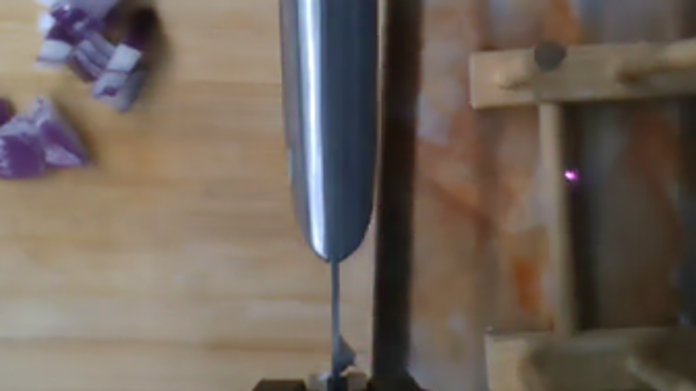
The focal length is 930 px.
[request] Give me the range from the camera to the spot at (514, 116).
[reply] 367 mm
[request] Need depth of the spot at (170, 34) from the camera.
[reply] 348 mm
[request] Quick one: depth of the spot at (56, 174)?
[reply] 352 mm
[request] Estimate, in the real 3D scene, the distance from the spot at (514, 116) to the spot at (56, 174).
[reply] 177 mm
